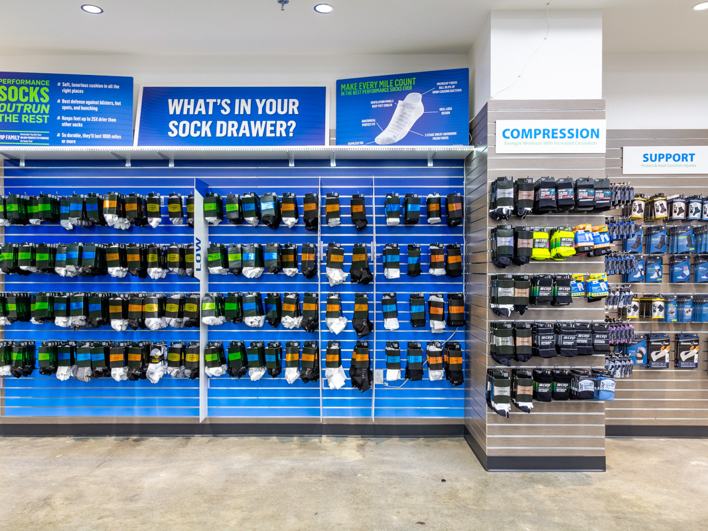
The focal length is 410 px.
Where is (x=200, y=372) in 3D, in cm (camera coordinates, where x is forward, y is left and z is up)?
(382, 144, -101)

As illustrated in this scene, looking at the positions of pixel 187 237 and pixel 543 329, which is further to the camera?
pixel 187 237

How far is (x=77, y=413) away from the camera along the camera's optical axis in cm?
411

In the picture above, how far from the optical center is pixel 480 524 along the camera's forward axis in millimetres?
2637

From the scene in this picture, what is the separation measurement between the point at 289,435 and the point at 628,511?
9.29 feet

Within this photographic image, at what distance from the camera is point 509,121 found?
3327mm

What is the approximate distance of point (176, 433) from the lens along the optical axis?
408 cm

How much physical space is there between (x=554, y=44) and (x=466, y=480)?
142 inches

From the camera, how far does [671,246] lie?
157 inches

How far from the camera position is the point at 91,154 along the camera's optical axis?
3907mm

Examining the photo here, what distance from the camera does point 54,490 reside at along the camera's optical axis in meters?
3.08

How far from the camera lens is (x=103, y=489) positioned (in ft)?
10.1

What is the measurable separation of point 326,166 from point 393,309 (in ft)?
5.21

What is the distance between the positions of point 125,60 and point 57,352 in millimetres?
2969

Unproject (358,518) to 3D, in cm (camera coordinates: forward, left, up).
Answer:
(270, -3, -168)

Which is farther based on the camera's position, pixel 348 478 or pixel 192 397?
pixel 192 397

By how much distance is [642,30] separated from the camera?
3699mm

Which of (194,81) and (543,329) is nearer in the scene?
(543,329)

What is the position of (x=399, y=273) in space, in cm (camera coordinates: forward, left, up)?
(391, -44, -8)

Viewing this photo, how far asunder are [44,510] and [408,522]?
2508 mm

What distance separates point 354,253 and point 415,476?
1.96m
